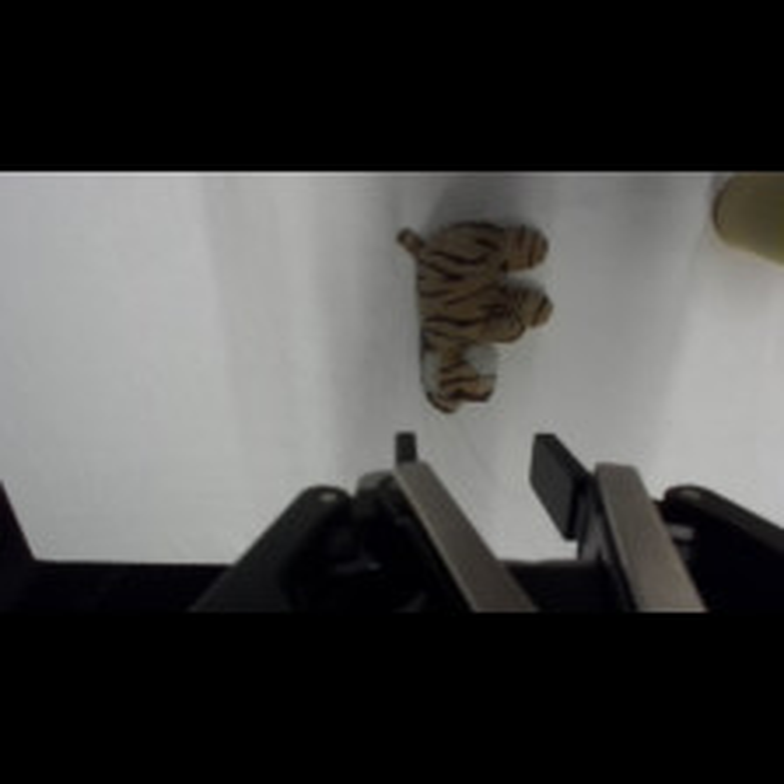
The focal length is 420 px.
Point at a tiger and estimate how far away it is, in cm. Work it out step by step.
Location: (474, 313)
Edges: (469, 222), (496, 384)
Span in the image = √((496 − 469)² + (384 − 222)²) = 164 px
True span ≈ 11.1 cm
Depth = focal length × true span ÷ span in the image = 420 × 11.1 ÷ 164 = 28.4 cm
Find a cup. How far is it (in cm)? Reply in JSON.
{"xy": [754, 215], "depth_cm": 25.7}
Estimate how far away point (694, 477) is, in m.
0.374
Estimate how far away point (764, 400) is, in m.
0.344
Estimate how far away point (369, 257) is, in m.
0.323
